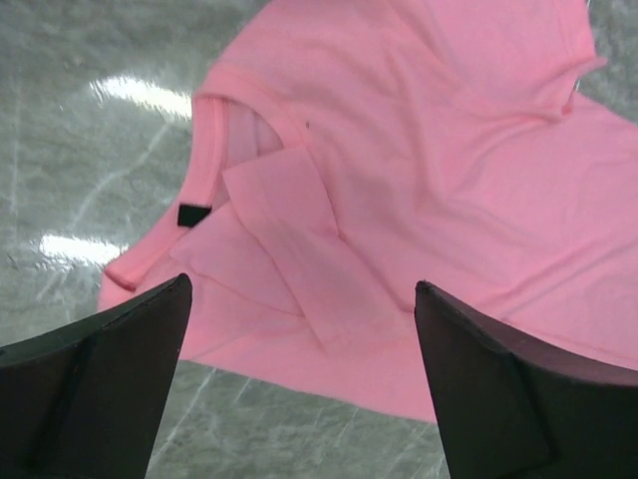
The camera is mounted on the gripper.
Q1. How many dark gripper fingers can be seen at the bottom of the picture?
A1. There are two dark gripper fingers.

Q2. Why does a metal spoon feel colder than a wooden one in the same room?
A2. Metal conducts heat away from your hand faster than wood does.

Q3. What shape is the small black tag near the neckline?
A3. Roughly rectangular

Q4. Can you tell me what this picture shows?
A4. A crumpled pink garment lies on a shiny grey surface, with two dark gripper fingers reaching in from the bottom.

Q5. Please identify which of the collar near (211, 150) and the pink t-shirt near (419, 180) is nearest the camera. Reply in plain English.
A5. The nearer one is the collar.

